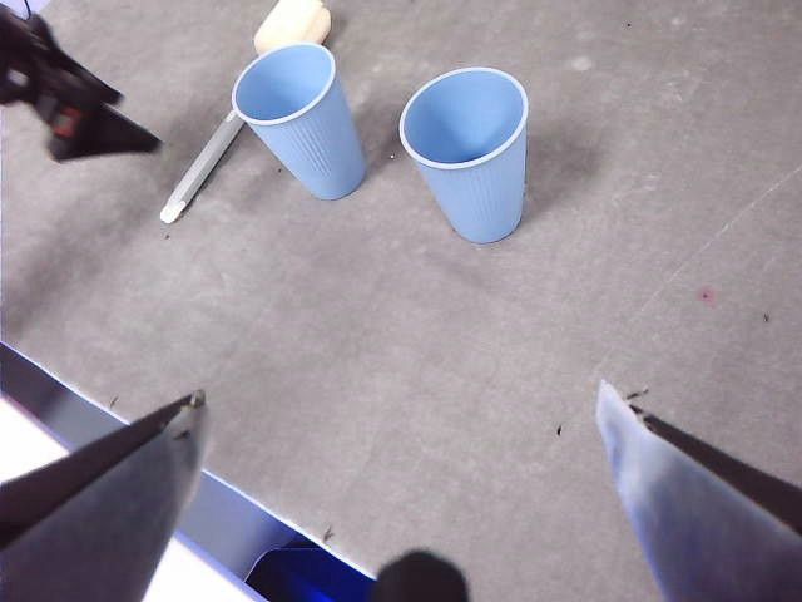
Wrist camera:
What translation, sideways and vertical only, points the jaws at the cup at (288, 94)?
Needs 9.7 centimeters to the left and 6.1 centimeters up to point at the cup at (288, 94).

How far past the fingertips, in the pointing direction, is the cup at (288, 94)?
37.0 centimeters forward.

